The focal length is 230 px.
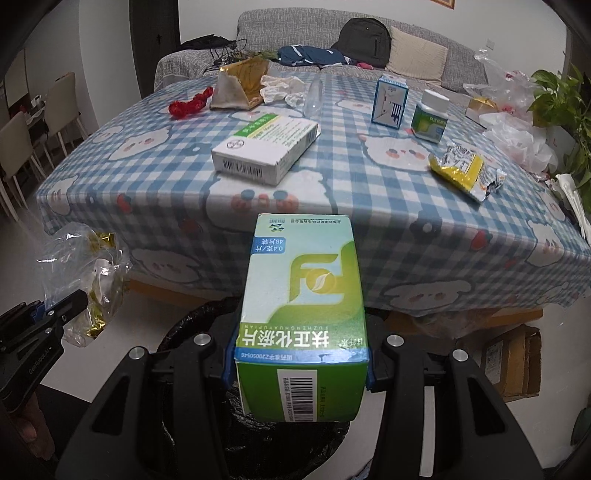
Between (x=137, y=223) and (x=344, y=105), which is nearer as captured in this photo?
(x=137, y=223)

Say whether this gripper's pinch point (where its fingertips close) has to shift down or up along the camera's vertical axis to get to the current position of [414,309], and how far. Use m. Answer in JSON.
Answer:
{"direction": "down", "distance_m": 0.058}

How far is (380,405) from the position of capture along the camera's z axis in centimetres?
41.8

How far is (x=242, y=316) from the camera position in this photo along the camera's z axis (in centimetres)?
8.2

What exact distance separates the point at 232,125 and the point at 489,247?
0.321 metres

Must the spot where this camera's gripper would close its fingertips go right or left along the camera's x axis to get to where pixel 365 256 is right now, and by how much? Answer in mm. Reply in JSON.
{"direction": "right", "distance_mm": 55}

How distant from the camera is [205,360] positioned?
0.067 meters

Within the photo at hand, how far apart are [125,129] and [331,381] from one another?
47.3cm

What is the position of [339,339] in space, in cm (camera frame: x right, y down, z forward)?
(1.4, 3.5, 7.5)

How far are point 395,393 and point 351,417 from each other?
0.043 metres

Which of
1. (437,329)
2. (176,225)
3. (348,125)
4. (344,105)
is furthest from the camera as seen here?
(437,329)

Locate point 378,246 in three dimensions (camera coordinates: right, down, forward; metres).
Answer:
(0.064, 0.005, 0.182)

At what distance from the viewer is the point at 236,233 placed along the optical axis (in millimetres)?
191

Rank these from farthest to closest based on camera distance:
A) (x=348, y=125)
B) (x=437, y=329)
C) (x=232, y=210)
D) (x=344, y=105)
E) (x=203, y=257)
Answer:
1. (x=437, y=329)
2. (x=344, y=105)
3. (x=348, y=125)
4. (x=203, y=257)
5. (x=232, y=210)

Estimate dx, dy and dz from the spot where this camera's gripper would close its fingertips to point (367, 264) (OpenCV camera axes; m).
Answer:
(0.061, -0.015, 0.076)

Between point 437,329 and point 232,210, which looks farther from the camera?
point 437,329

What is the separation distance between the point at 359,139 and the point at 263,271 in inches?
8.07

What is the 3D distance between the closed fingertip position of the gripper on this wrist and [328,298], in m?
0.046

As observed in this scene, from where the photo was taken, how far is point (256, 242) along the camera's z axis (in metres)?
0.105

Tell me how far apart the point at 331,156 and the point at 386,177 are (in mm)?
55

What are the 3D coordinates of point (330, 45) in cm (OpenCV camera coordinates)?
(19.5, -130.4, 109.9)

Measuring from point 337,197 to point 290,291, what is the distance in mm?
98

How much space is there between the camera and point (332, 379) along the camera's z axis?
71 mm

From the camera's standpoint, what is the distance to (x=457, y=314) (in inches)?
12.51

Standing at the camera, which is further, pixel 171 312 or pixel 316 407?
pixel 171 312

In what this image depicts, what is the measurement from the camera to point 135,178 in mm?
183

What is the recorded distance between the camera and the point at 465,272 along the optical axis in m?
0.198
